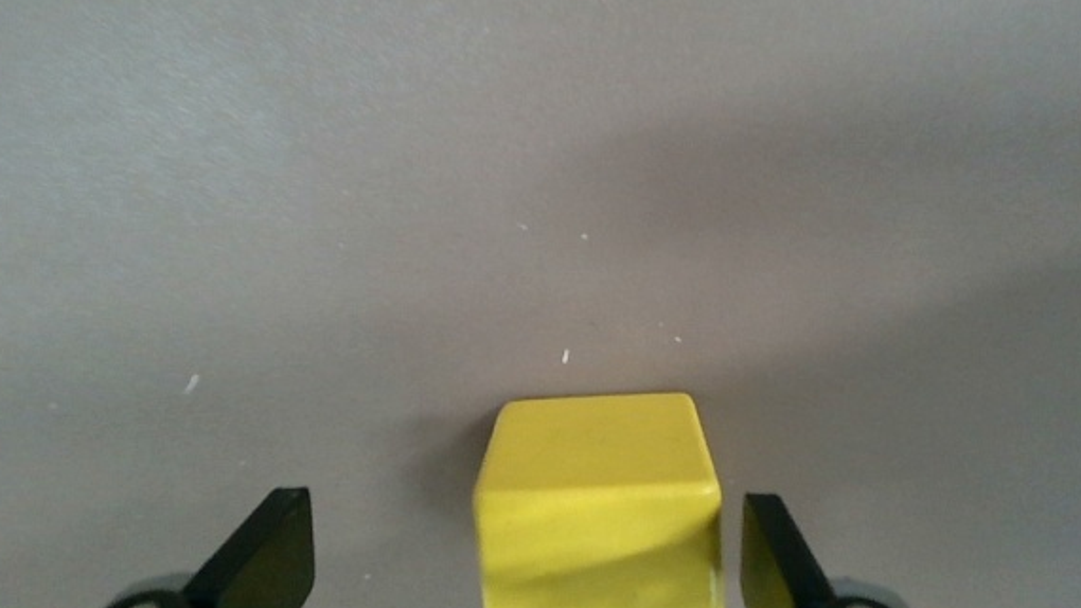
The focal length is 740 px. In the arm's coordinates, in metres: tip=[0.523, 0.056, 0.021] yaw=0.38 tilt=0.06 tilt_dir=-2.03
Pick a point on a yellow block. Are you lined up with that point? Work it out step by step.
Yellow block: at (597, 546)
Going straight down, the gripper lands at: (533, 512)
Error right in the picture ≈ 0.014 m
Error up in the picture ≈ 0.003 m
Picture right, in the arm's axes = (cos(yaw), sin(yaw)) = (cos(0.38), sin(0.38)) = (0.929, 0.371)
Picture up, in the arm's axes = (-sin(yaw), cos(yaw)) = (-0.371, 0.929)
Move = error right * picture right + error up * picture up = 0.014 * (0.929, 0.371) + 0.003 * (-0.371, 0.929) = (0.012, 0.008) m
Goal = tip + move = (0.523, 0.056) + (0.012, 0.008) = (0.535, 0.064) m
Length of the move = sqrt(0.012^2 + 0.008^2) = 0.014 m
Lined up (within 0.02 m)? 0.014 < 0.02, so yes
